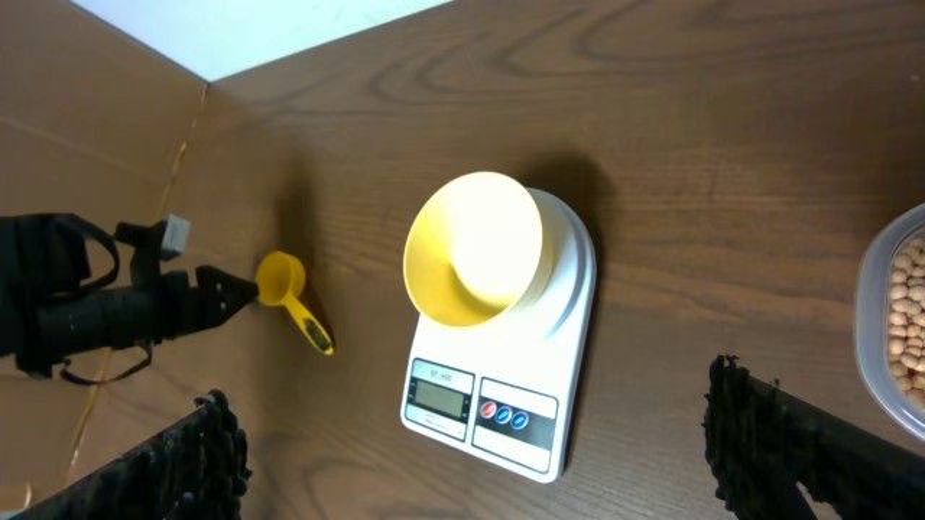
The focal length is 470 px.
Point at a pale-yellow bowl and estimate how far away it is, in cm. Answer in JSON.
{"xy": [477, 254], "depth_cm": 38.7}
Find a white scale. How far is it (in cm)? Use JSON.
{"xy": [493, 373], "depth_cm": 37.0}
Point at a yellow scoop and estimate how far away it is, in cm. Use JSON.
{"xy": [281, 272], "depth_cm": 56.3}
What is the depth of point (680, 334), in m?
0.32
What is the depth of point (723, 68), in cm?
35.6
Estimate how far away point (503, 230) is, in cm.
37.3
